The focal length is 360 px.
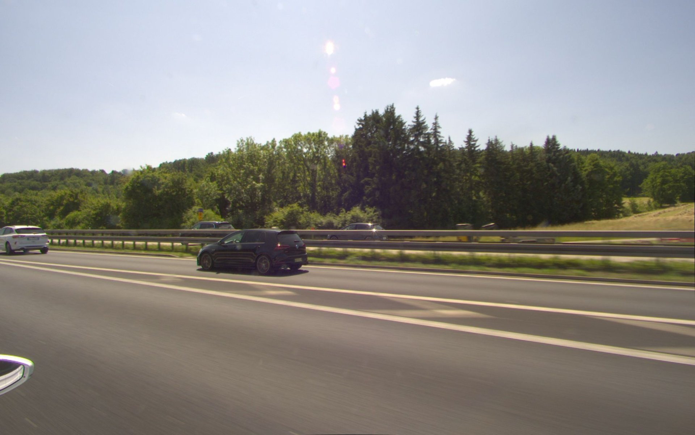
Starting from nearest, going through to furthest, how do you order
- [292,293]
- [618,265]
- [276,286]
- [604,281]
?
[292,293]
[276,286]
[604,281]
[618,265]

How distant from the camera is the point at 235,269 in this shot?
11923 mm

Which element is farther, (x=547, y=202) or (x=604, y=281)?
(x=547, y=202)

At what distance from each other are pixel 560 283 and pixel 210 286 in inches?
365

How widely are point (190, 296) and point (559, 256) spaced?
38.1ft

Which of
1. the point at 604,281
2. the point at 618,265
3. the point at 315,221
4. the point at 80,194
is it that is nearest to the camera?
the point at 604,281

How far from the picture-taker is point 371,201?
180ft

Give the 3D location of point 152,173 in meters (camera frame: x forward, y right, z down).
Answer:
(52.73, -28.93, -7.28)

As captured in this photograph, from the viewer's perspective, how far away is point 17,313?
6369 millimetres

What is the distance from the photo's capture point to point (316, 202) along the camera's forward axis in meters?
71.9

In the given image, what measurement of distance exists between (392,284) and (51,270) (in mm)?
12304

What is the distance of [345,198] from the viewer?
6284 cm

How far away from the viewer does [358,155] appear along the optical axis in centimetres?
6144

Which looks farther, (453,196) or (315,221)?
(453,196)

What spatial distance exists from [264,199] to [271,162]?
21.6 ft

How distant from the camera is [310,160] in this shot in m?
68.8

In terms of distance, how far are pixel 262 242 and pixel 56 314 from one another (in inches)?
244

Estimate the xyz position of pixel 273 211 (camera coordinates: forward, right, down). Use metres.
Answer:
(66.59, -13.88, -2.30)

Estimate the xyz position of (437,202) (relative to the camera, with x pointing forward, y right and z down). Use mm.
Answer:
(52062, 13033, -3028)

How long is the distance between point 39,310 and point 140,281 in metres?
3.46

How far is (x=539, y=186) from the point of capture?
62.9m

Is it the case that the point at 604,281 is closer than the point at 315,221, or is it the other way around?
the point at 604,281

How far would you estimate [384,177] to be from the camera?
60.2 m
